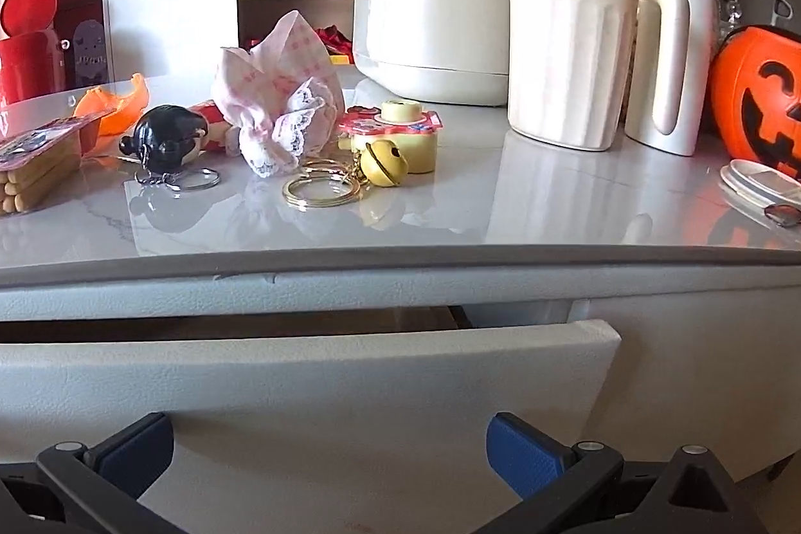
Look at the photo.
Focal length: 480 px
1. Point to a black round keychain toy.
(169, 138)
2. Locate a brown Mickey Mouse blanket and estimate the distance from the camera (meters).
I don't see a brown Mickey Mouse blanket.
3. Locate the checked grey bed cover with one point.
I don't see any checked grey bed cover in this image.
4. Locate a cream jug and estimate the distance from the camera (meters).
(567, 35), 0.22 meters
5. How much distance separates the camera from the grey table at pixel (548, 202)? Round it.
0.18 meters
